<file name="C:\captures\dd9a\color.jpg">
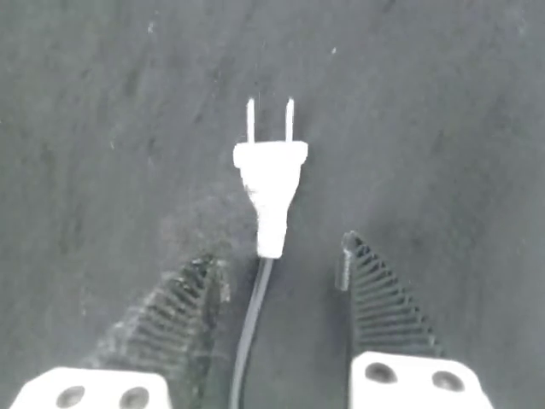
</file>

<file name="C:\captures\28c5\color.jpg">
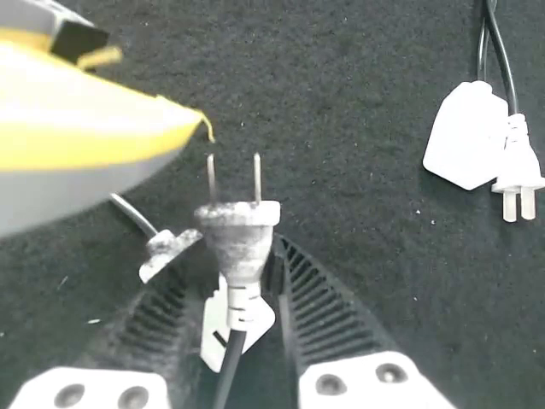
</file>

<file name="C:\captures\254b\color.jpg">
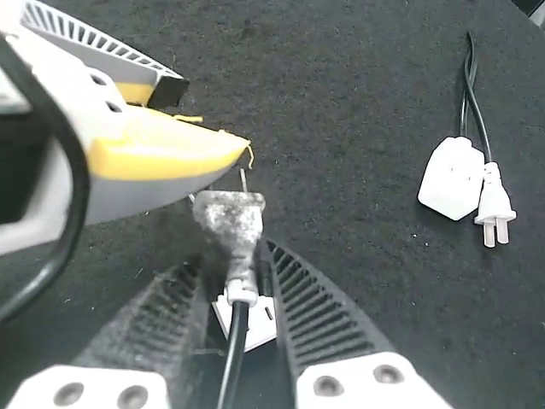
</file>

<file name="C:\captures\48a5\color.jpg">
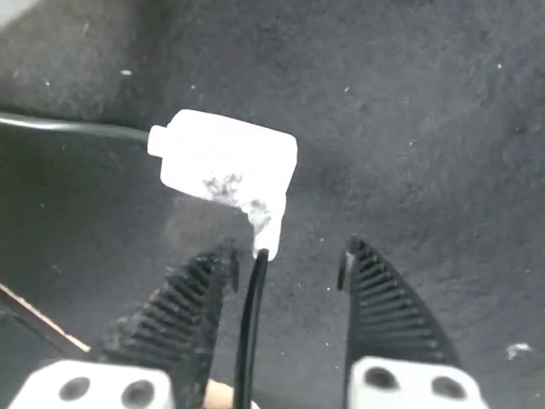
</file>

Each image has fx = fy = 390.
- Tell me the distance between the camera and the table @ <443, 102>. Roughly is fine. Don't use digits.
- Fifteen centimetres
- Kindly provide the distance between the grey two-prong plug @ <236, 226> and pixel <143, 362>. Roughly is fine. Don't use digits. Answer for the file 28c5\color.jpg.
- Four centimetres
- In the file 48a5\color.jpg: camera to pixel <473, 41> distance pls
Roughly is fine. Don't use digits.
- Fourteen centimetres
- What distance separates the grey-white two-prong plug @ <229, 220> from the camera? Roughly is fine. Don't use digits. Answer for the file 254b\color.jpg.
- Eleven centimetres
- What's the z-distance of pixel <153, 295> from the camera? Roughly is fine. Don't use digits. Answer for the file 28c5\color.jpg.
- Ten centimetres
